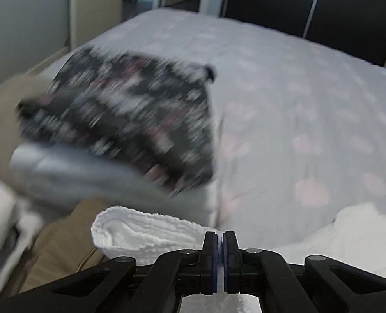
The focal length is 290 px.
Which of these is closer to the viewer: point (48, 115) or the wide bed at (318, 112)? point (48, 115)
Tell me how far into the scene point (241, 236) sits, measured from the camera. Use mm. 406 mm
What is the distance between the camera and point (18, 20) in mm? 1309 mm
